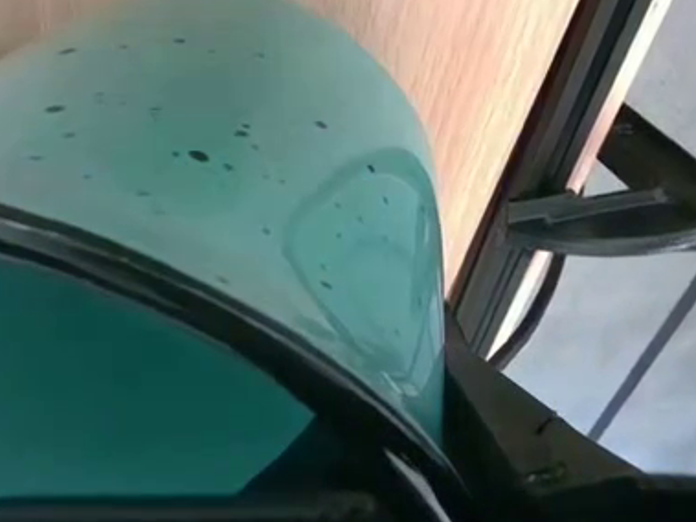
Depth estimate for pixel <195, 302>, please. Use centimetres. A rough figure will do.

Around 7 centimeters.

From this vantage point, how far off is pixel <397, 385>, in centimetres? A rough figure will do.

I'd estimate 8 centimeters.

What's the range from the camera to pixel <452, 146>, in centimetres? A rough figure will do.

18 centimeters or so.

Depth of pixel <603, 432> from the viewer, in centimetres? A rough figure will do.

Roughly 209 centimeters.

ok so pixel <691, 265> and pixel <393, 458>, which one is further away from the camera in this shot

Pixel <691, 265>, I'd say.

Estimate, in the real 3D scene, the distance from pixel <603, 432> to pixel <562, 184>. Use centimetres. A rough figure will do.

Around 212 centimeters.

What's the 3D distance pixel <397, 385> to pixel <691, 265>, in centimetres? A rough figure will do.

Just about 181 centimeters.

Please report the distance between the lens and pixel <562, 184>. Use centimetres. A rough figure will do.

It's about 24 centimeters away.

